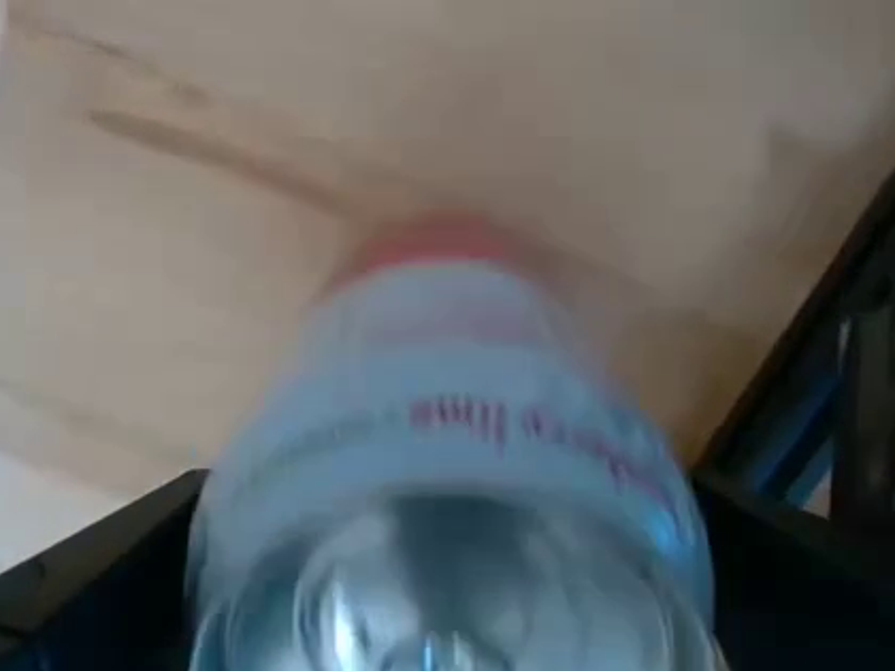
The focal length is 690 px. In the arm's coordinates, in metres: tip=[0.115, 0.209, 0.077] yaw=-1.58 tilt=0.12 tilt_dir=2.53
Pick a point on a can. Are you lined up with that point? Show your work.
Can: pixel (450, 574)
Where the gripper would land: (465, 498)
Offset right in the picture ≈ -0.003 m
Offset up in the picture ≈ 0.012 m (as if seen from straight overhead; perspective puts the point's pixel below the landing spot)
Picture right, in the arm's axes = (cos(yaw), sin(yaw)) = (cos(-1.58), sin(-1.58)) = (-0.009, -1.000)
Picture up, in the arm's axes = (-sin(yaw), cos(yaw)) = (1.000, -0.009)
Move = offset right * picture right + offset up * picture up = -0.003 * (-0.009, -1.000) + 0.012 * (1.000, -0.009) = (0.012, 0.003) m
Target = tip + move = (0.115, 0.209) + (0.012, 0.003) = (0.127, 0.212) m
Length of the move = sqrt(0.012^2 + 0.003^2) = 0.012 m
Lined up (within 0.02 m)? 0.012 < 0.02, so yes
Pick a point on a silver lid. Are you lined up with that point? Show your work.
Silver lid: pixel (465, 631)
Where the gripper would land: (465, 498)
Offset right in the picture ≈ -0.001 m
Offset up in the picture ≈ 0.006 m (as if seen from straight overhead; perspective puts the point's pixel below the landing spot)
Picture right, in the arm's axes = (cos(yaw), sin(yaw)) = (cos(-1.58), sin(-1.58)) = (-0.009, -1.000)
Picture up, in the arm's axes = (-sin(yaw), cos(yaw)) = (1.000, -0.009)
Move = offset right * picture right + offset up * picture up = -0.001 * (-0.009, -1.000) + 0.006 * (1.000, -0.009) = (0.006, 0.001) m
Target = tip + move = (0.115, 0.209) + (0.006, 0.001) = (0.121, 0.210) m
Length of the move = sqrt(0.006^2 + 0.001^2) = 0.006 m
Lined up (within 0.02 m)? 0.006 < 0.02, so yes
